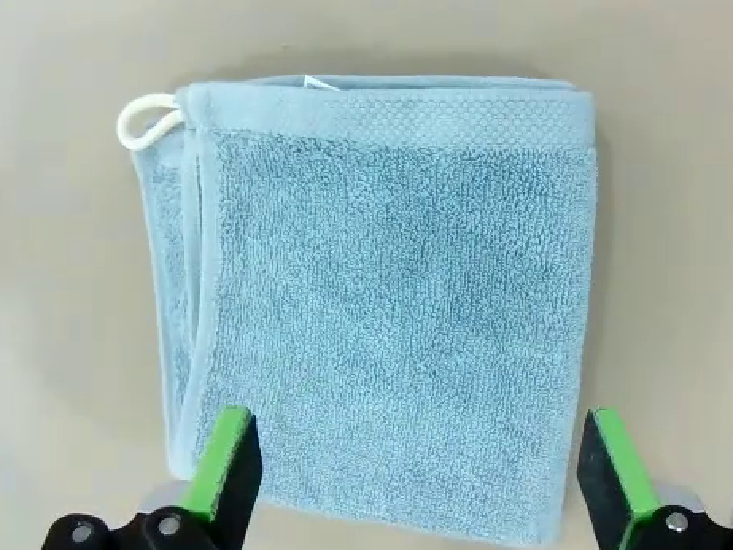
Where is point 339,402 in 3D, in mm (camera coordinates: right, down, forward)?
(-11, 49, 217)

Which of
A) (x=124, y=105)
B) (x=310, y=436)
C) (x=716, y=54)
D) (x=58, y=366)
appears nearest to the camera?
(x=716, y=54)

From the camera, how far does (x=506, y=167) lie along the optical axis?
0.573 feet

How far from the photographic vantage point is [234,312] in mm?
227

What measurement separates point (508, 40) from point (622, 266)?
94mm

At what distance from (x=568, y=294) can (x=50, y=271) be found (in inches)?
10.22

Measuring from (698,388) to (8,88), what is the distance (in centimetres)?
37.3

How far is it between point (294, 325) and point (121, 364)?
11.8cm

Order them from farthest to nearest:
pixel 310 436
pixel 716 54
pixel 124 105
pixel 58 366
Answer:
pixel 58 366, pixel 124 105, pixel 310 436, pixel 716 54

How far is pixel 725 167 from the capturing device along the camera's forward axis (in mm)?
179

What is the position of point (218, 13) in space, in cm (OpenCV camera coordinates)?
(-6.5, -11.0, 22.4)

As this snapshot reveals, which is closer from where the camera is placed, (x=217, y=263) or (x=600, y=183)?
(x=600, y=183)

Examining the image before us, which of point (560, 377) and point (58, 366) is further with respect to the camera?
point (58, 366)

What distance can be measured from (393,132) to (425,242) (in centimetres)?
3.9

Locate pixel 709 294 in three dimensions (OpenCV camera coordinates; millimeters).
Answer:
(129, 9, 190)

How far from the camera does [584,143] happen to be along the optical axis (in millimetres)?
169

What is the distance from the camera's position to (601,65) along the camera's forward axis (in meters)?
0.185

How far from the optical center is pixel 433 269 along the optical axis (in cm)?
19.7

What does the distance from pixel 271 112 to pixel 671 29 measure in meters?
0.149

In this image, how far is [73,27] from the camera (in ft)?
0.815

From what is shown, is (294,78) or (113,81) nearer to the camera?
(294,78)

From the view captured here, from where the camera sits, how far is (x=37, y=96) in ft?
0.864

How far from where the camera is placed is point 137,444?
0.943ft
